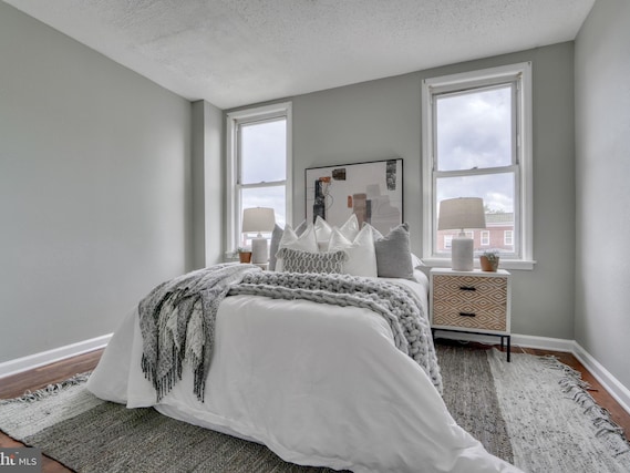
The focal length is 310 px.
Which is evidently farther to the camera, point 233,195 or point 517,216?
point 233,195

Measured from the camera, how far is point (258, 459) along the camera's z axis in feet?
4.41

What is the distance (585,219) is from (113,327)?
13.8ft

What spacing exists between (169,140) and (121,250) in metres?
1.38

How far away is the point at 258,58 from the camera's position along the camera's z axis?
9.69 feet

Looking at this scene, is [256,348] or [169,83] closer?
[256,348]

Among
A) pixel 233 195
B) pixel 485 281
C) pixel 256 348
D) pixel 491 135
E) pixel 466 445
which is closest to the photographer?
pixel 466 445

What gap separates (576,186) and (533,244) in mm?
570

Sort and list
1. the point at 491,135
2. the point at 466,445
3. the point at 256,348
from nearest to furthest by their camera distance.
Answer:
the point at 466,445, the point at 256,348, the point at 491,135

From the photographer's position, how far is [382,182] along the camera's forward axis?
10.7 feet

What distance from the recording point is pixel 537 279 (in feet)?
9.00

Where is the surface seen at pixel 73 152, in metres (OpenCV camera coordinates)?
(-2.06, -0.72, 2.70)

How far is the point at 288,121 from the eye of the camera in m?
3.74

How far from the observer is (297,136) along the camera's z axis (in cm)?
370

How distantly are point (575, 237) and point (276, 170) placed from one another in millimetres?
3109

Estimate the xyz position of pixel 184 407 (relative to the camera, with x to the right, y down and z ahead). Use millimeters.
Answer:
(-660, 863, 1587)

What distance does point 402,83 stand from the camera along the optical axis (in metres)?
3.22

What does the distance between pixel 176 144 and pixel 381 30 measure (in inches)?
100

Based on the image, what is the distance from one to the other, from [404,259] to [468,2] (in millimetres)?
1915

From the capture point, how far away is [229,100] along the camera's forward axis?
3860 mm

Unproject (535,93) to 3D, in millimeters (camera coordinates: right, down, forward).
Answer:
(1959, -1269, 2749)

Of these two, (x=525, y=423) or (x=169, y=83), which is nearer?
(x=525, y=423)

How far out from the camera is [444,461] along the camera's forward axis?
1088 millimetres
